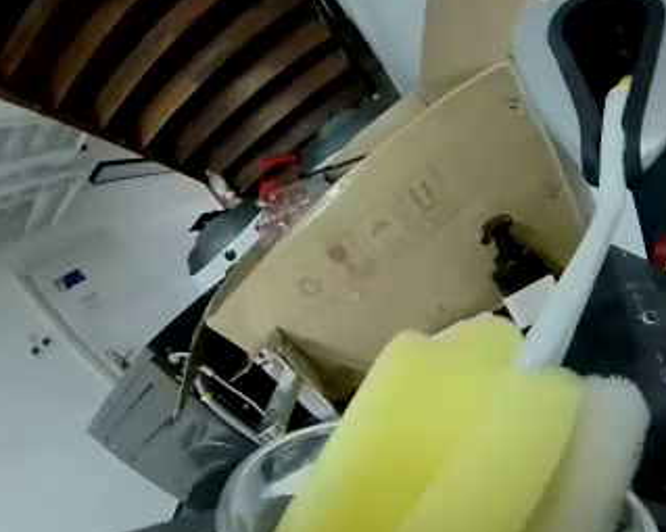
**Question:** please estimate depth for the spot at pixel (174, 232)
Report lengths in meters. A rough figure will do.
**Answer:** 3.38 m

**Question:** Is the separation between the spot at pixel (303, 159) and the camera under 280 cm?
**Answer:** yep

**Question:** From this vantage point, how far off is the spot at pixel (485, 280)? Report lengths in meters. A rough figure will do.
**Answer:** 0.39 m

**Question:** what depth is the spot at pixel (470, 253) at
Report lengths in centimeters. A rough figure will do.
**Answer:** 37 cm

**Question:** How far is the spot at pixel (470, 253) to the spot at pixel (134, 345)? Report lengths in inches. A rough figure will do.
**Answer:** 109 in

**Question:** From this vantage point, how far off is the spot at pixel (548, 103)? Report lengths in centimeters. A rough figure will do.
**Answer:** 10 cm

